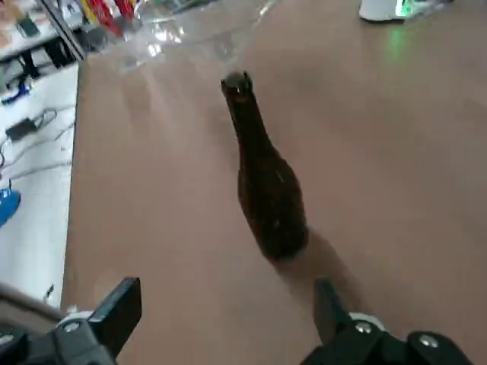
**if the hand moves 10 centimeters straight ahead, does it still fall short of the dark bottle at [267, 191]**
Yes

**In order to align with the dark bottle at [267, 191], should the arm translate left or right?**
right

